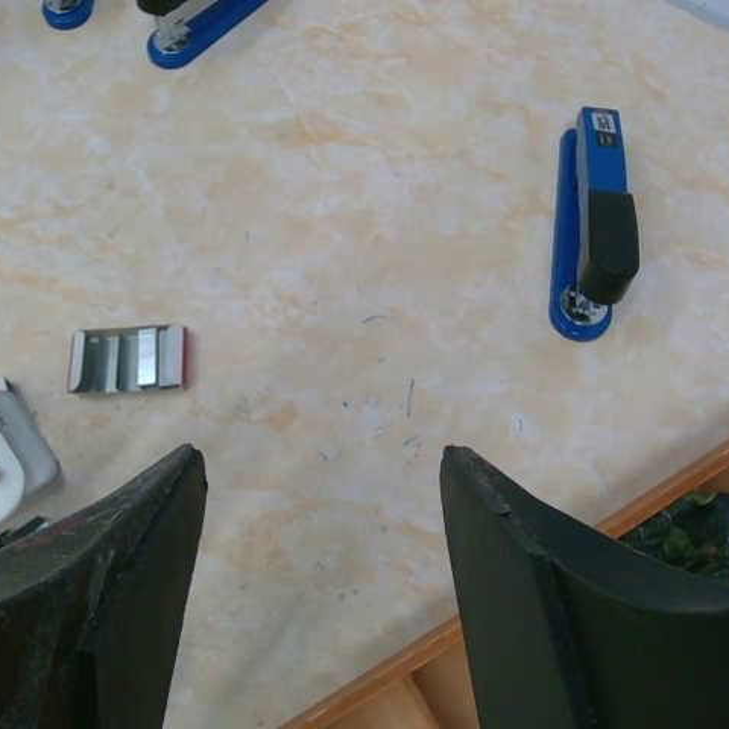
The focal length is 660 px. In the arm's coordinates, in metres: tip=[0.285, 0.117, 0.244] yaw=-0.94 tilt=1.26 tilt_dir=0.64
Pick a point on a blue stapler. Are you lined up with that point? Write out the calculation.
Blue stapler: pixel (594, 242)
Where the gripper would land if it went straight down: (340, 565)
Gap right in the image ~ 0.139 m
Gap up in the image ~ 0.162 m
Image right, in the arm's axes = (cos(yaw), sin(yaw)) = (cos(-0.94), sin(-0.94)) = (0.590, -0.808)
Image up, in the arm's axes = (-sin(yaw), cos(yaw)) = (0.808, 0.590)
Move = gap right * image right + gap up * image up = 0.139 * (0.590, -0.808) + 0.162 * (0.808, 0.590) = (0.213, -0.017) m
New position = tip + move = (0.285, 0.117) + (0.213, -0.017) = (0.498, 0.100) m
Length of the move = sqrt(0.213**2 + (-0.017)**2) = 0.214 m
Lined up (within 0.02 m)? 0.214 >= 0.02, so no
